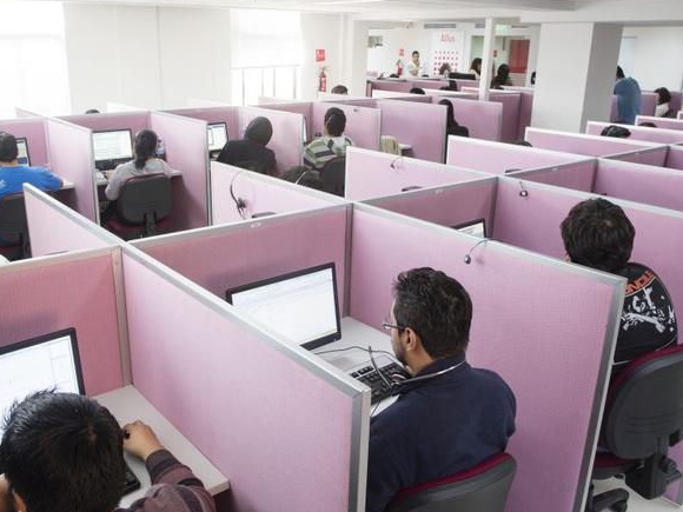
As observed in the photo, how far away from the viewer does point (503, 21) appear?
12.7 meters

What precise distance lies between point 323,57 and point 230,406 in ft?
34.5

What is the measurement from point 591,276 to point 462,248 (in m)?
0.43

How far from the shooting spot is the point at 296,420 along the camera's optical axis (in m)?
1.29

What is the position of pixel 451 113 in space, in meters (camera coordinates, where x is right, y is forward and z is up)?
(1.18, 7.09, 1.54)

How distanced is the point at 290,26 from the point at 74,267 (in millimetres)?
9815

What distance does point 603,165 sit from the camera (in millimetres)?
3544

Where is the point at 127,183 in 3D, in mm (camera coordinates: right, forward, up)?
(-1411, 4099, 481)

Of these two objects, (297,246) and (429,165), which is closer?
(297,246)

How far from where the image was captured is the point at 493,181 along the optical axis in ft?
9.69

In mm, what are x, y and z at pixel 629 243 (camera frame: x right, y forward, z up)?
(917, 2129, 39)

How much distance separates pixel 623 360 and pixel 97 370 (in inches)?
64.9

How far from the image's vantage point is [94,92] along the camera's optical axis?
28.2ft

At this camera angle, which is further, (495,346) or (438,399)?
(495,346)

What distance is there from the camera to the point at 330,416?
1.20m

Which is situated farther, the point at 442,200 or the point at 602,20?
the point at 602,20

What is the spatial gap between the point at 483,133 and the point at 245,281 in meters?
6.06

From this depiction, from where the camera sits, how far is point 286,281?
7.09 feet

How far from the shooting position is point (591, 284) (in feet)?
5.81

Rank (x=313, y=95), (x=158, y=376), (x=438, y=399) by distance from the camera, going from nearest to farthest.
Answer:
(x=438, y=399) → (x=158, y=376) → (x=313, y=95)

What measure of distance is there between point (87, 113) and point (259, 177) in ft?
10.4

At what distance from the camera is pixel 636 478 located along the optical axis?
84.4 inches

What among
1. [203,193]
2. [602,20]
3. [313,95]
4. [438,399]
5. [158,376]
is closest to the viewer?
[438,399]
